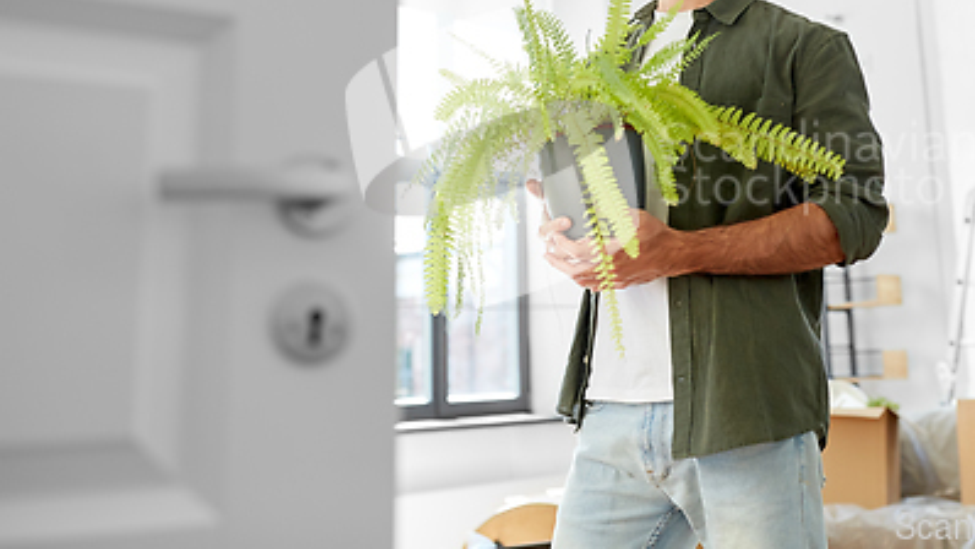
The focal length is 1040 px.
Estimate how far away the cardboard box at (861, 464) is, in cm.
307.6
